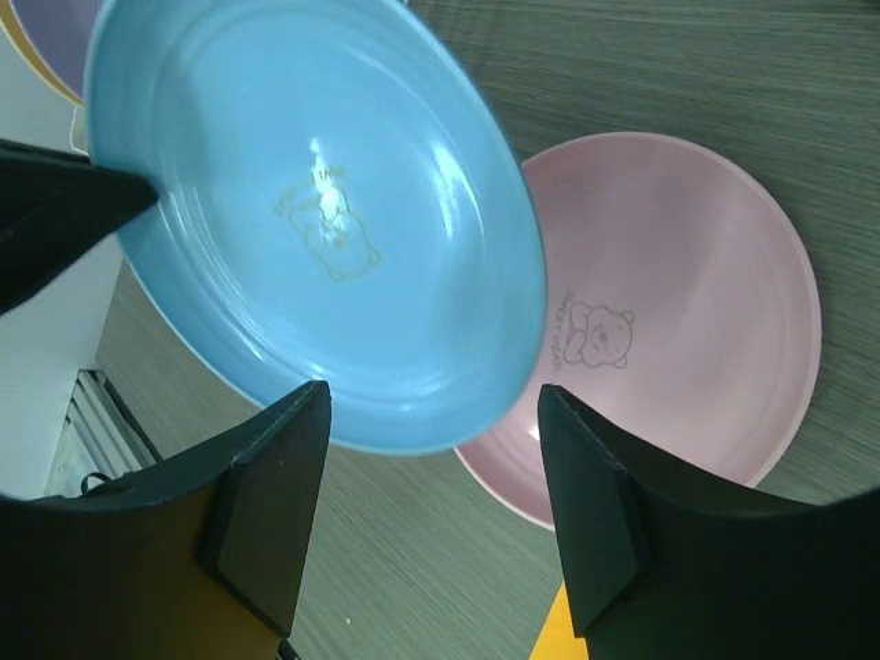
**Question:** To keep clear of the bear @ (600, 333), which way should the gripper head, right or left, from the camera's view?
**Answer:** left

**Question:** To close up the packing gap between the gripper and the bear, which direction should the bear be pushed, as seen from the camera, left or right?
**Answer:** left

